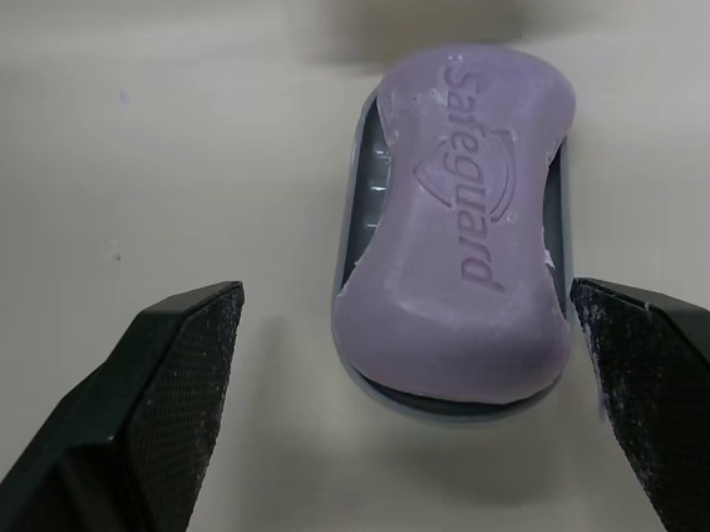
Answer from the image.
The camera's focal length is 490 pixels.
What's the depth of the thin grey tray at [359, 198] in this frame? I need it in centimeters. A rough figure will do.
It's about 13 centimeters away.
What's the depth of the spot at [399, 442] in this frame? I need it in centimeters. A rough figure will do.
It's about 11 centimeters away.
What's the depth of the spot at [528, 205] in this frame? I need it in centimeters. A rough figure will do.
It's about 10 centimeters away.
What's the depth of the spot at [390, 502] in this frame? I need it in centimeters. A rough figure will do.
It's about 10 centimeters away.
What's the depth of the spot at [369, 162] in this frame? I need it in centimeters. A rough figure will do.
It's about 13 centimeters away.
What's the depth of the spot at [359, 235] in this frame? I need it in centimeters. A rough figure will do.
It's about 13 centimeters away.
